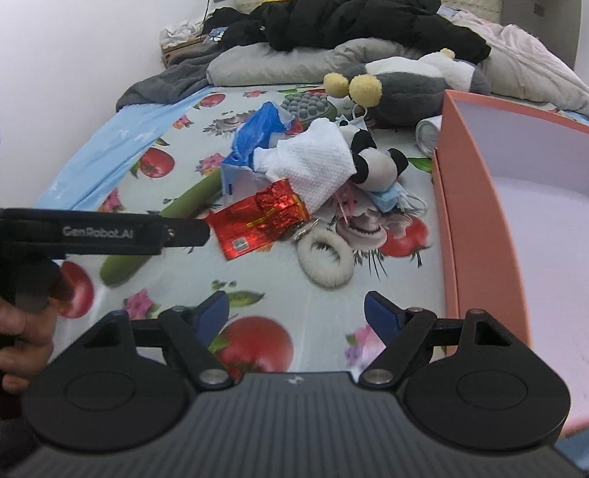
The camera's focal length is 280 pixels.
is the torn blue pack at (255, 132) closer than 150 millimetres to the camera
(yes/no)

no

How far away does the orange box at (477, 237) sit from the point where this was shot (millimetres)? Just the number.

173

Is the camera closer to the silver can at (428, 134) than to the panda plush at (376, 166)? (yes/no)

no

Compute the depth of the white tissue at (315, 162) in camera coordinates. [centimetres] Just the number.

30.2

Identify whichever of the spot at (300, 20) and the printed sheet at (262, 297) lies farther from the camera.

spot at (300, 20)

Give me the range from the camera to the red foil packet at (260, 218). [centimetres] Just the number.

31.2

